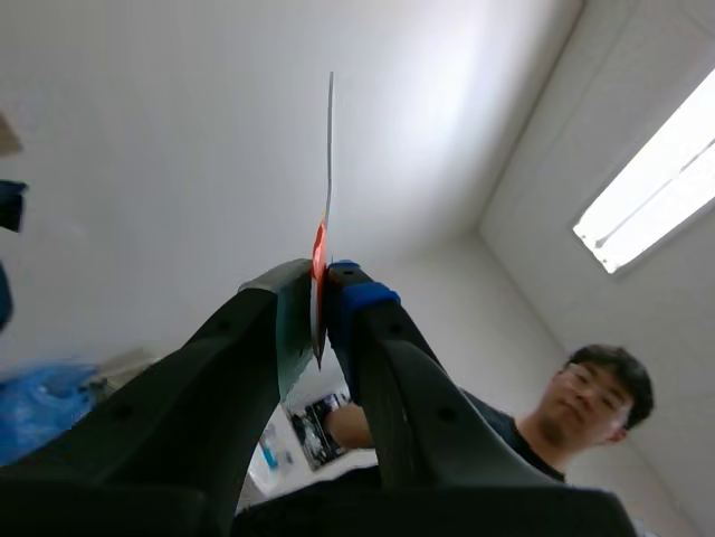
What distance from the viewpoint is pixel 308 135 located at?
1.332 m

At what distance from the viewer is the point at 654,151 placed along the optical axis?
4.495 feet

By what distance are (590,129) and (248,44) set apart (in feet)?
3.969

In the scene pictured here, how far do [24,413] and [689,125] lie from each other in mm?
2329

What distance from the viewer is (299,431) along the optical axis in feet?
8.144

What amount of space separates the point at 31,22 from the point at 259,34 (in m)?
0.427

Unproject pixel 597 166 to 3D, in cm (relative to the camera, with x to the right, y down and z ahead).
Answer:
(86.0, -36.9, 160.2)

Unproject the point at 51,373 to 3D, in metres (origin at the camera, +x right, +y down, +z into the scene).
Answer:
(-1.179, 0.404, 1.627)

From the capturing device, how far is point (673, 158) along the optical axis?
1.324 metres

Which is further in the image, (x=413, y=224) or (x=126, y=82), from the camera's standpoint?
(x=413, y=224)

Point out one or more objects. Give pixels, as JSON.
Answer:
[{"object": "thin strip", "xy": [330, 147]}]

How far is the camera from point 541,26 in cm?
136.7

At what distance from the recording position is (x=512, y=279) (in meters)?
2.531

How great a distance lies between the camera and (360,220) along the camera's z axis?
6.272 feet

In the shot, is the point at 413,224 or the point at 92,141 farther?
the point at 413,224

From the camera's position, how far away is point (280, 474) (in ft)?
7.551

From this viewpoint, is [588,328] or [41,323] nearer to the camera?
[41,323]

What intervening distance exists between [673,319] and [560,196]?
2.092ft
